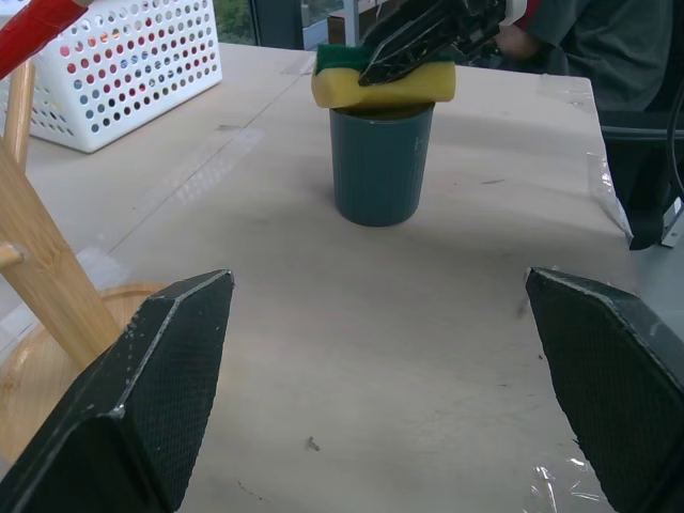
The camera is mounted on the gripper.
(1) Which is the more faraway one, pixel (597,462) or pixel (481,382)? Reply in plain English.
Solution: It's pixel (481,382).
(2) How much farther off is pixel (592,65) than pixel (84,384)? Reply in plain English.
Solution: Around 751 mm deeper.
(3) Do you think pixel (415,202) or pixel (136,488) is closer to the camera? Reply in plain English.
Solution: I'd say pixel (136,488).
